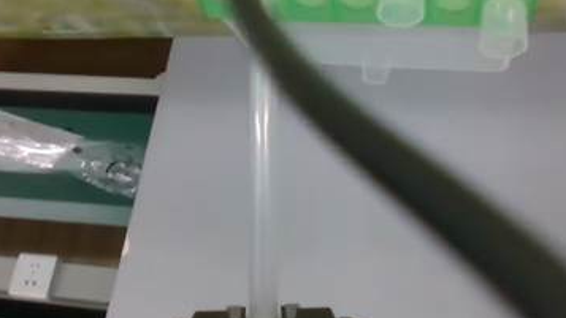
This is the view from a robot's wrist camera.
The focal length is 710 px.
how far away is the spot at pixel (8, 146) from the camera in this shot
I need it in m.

The range from the camera to the spot at pixel (8, 146) is 1.162 metres.

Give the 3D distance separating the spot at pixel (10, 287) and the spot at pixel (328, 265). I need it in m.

Going straight from the spot at pixel (10, 287) to the spot at pixel (328, 265) covers 1.085 metres.

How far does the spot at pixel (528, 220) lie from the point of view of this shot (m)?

Seen from the camera, the spot at pixel (528, 220) lies at a depth of 0.608 metres.

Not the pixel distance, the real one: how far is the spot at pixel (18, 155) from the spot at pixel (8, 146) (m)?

The segment joining the spot at pixel (18, 155) and the spot at pixel (8, 146) has a length of 0.040 metres.

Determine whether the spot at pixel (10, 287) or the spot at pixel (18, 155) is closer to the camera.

Of the spot at pixel (18, 155) and the spot at pixel (10, 287), the one nearer the lens is the spot at pixel (18, 155).

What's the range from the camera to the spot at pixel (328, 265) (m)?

The spot at pixel (328, 265) lies at roughly 0.628 metres from the camera.

